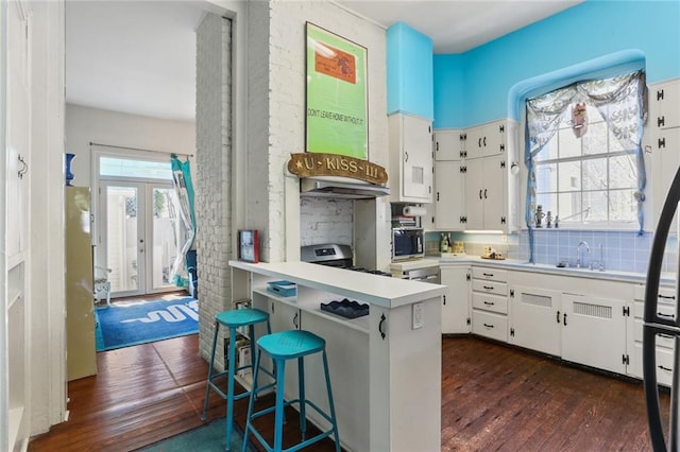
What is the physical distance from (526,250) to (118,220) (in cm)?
672

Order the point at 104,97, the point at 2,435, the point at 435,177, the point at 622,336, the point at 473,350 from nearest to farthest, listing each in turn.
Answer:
the point at 2,435, the point at 622,336, the point at 473,350, the point at 435,177, the point at 104,97

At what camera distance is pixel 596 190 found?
3.55 meters

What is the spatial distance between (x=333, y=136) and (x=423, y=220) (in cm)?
176

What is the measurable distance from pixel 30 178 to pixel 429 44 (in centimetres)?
408

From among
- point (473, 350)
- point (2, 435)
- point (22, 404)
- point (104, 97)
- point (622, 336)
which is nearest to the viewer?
point (2, 435)

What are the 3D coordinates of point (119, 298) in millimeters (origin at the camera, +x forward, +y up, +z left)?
(5996, -1317, 3989)

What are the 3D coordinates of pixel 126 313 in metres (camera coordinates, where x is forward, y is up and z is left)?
(5.06, -1.34, 3.25)

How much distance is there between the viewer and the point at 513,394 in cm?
262

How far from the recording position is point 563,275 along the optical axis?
10.5ft

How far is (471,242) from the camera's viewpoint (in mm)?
4508

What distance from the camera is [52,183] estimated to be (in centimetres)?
229

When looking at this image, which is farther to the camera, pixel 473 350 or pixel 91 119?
pixel 91 119

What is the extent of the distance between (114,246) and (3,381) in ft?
19.1

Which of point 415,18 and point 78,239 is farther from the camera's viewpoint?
point 415,18

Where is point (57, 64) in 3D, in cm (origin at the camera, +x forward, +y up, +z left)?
(230, 112, 196)

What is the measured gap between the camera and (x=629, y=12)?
3041 millimetres

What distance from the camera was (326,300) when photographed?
2.27 m

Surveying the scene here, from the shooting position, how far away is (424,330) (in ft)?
5.49

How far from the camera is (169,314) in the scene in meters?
5.01

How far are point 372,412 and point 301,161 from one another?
2.00 metres

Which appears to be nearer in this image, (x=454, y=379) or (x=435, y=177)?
(x=454, y=379)

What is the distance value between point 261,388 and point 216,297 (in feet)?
4.00
